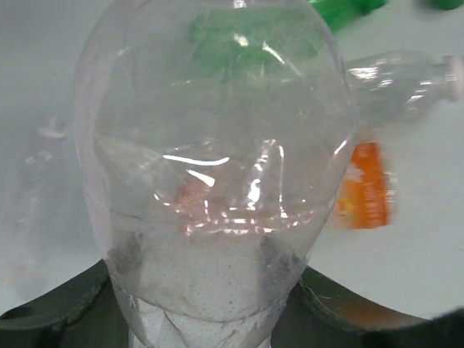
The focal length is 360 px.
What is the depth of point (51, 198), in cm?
43.4
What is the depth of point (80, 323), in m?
0.066
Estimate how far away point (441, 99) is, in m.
0.246
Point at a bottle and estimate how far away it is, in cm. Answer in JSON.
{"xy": [401, 82], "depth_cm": 25.1}
